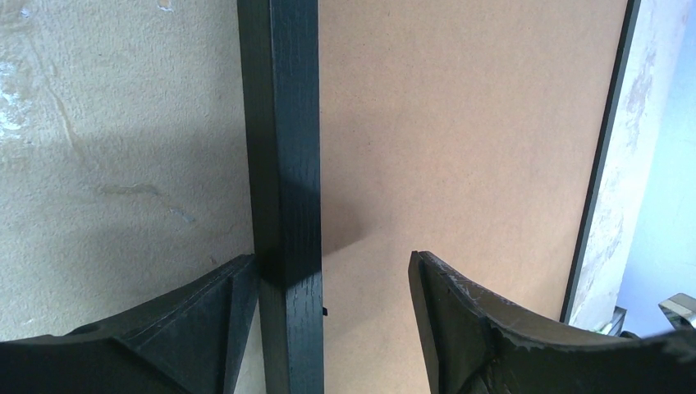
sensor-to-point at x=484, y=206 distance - 26 cm.
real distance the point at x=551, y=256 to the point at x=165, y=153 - 38 cm.
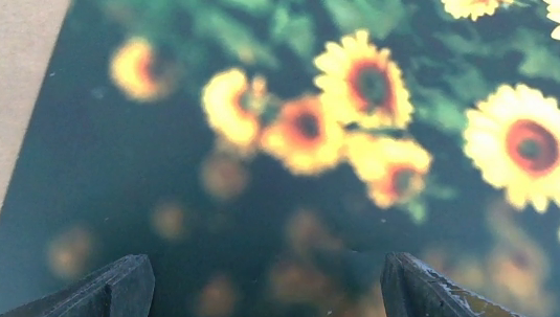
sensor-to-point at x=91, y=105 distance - 16 cm.
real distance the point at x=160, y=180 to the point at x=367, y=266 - 8 cm.
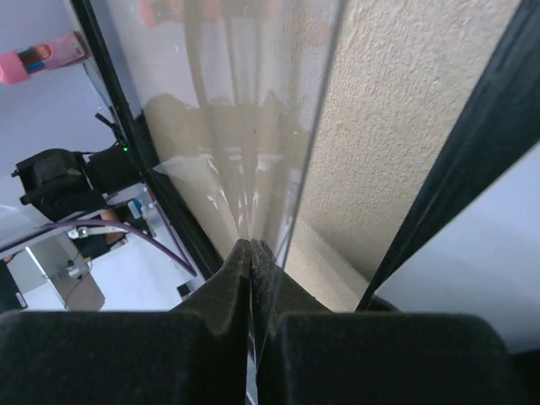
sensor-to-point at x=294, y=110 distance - 12 cm.
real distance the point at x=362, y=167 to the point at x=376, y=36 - 4 cm.
